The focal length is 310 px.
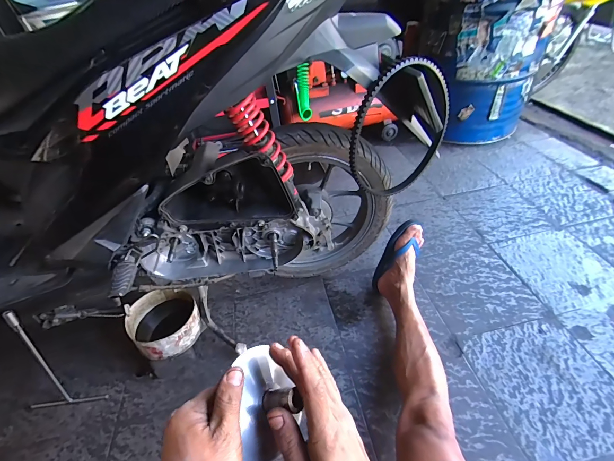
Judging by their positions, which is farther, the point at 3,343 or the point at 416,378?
the point at 3,343

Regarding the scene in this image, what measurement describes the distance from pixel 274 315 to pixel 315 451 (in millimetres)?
678

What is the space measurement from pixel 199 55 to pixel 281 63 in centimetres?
13.4

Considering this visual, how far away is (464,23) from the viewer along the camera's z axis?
4.217 feet

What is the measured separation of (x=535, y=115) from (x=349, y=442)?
2.252 m

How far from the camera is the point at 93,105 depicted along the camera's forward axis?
451 mm

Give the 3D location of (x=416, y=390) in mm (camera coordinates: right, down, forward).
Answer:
(225, 327, 627)

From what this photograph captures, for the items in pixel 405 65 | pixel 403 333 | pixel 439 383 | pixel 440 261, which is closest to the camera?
pixel 405 65

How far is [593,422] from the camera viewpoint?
65.7 centimetres

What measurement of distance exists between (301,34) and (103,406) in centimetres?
95.9

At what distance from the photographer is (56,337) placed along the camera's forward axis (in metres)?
0.869

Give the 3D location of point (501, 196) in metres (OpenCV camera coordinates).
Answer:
(0.787, -0.138, 1.234)

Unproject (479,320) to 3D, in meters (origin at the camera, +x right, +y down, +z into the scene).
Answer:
(0.477, 0.249, 0.847)

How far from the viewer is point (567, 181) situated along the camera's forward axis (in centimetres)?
125.1

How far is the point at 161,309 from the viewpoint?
906 millimetres

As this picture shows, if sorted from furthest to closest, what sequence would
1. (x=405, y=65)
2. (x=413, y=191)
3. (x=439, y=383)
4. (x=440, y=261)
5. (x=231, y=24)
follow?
(x=413, y=191), (x=440, y=261), (x=439, y=383), (x=405, y=65), (x=231, y=24)

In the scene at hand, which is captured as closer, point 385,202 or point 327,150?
point 327,150

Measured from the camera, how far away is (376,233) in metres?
0.896

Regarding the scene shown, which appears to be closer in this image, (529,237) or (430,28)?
(529,237)

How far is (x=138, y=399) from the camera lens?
78.2cm

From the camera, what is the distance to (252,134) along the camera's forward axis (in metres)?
0.608

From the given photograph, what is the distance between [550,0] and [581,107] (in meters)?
0.996

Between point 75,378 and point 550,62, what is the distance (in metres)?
2.783
